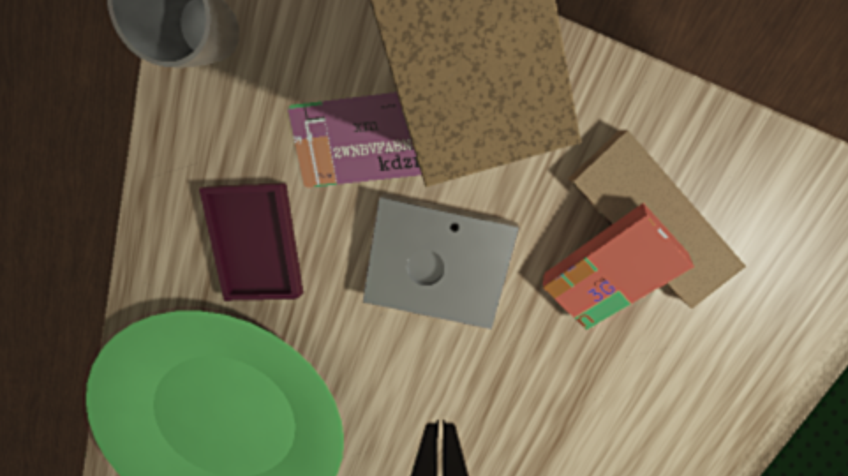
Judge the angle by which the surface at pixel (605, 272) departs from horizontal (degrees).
17°

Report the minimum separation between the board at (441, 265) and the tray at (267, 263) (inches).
1.9 inches

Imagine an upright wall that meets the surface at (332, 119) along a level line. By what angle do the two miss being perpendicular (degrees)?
0°

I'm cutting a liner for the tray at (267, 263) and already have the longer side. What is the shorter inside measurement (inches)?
1.9 inches

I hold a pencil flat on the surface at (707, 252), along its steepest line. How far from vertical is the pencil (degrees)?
90°

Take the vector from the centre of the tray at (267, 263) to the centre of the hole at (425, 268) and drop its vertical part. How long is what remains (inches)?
4.9 inches

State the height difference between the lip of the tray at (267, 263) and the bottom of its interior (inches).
0.3 inches

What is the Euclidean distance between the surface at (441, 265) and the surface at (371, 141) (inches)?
3.8 inches

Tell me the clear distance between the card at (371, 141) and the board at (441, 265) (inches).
0.4 inches

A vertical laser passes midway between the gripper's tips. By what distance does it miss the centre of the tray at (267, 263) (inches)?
5.7 inches

